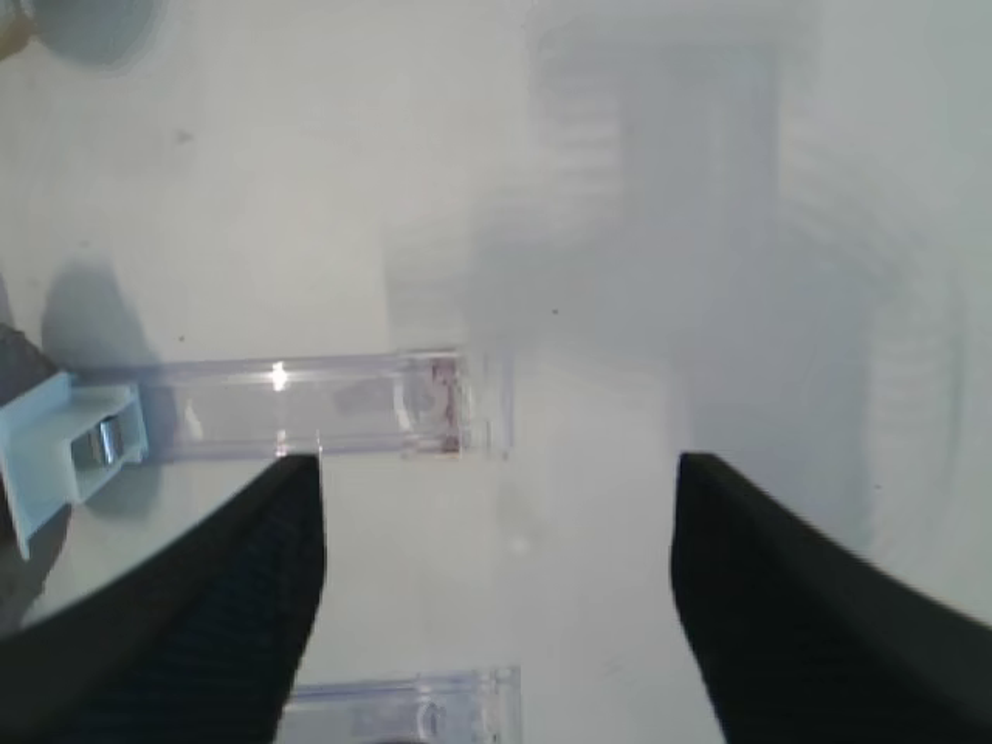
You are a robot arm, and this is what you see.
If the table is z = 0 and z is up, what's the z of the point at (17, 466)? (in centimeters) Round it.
~5 centimetres
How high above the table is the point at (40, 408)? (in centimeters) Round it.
~3 centimetres
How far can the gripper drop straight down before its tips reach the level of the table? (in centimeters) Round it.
~13 centimetres
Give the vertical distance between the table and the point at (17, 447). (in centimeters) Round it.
~5 centimetres
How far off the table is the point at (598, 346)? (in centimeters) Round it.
~0 centimetres
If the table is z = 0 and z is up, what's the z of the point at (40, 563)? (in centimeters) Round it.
~4 centimetres
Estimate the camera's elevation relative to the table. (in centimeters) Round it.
~24 centimetres
